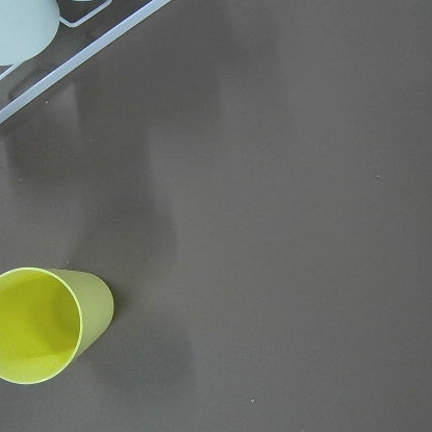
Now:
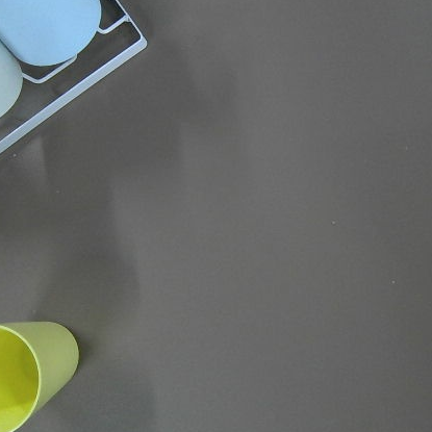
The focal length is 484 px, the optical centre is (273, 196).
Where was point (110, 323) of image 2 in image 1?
[146, 275]
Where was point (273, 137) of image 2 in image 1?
[315, 87]
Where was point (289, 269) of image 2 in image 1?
[331, 223]
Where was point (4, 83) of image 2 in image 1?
[42, 17]
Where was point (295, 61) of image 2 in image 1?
[339, 8]
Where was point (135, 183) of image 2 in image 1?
[172, 133]
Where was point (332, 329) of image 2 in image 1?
[375, 285]
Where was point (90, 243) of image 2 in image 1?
[124, 193]
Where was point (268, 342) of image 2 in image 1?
[308, 298]
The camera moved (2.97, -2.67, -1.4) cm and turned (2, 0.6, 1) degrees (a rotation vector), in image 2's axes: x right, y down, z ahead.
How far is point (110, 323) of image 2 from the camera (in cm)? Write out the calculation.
Match in image 1: (146, 275)
Lens distortion: small
Without the rotation = (146, 275) rotated by (-2, -0.6, -1) degrees = (141, 295)
Shift in x = 141 - 110 = 31 px
Pixels from centre = 141 - 273 = -132 px
Depth = (focal length × move right - pixels from centre × move ahead) / shift = (484 × 2.97 - (-132) × (-1.4)) / 31 = (1437.48 - 184.8) / 31 = 1252.68 / 31 = 40.4 cm
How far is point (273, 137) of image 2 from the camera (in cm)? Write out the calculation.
Match in image 1: (315, 87)
Lens distortion: small
Without the rotation = (315, 87) rotated by (-2, -0.6, -1) degrees = (308, 104)
Shift in x = 308 - 273 = 35 px
Pixels from centre = 308 - 273 = 35 px
Depth = (focal length × move right - pixels from centre × move ahead) / shift = (484 × 2.97 - 35 × (-1.4)) / 35 = (1437.48 - (-49)) / 35 = 1486.48 / 35 = 42.5 cm
